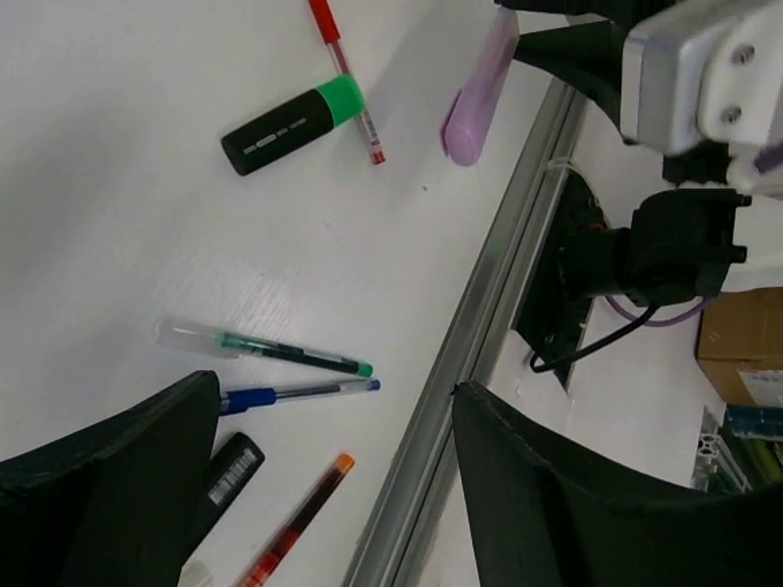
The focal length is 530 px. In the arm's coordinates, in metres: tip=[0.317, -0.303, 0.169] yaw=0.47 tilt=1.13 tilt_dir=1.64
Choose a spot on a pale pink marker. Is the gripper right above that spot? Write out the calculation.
Pale pink marker: pixel (466, 127)
Going straight down, the gripper lands at: (149, 381)
Gap right in the picture ~ 0.100 m
Gap up in the picture ~ 0.121 m
Picture right, in the arm's axes = (cos(yaw), sin(yaw)) = (cos(0.47), sin(0.47)) = (0.892, 0.453)
Picture up, in the arm's axes = (-sin(yaw), cos(yaw)) = (-0.453, 0.892)
Move = gap right * picture right + gap up * picture up = 0.100 * (0.892, 0.453) + 0.121 * (-0.453, 0.892) = (0.034, 0.153) m
Target = tip + move = (0.317, -0.303) + (0.034, 0.153) = (0.351, -0.150) m
Distance to move = sqrt(0.034**2 + 0.153**2) = 0.157 m
Lined up (within 0.02 m)? 0.157 >= 0.02, so no
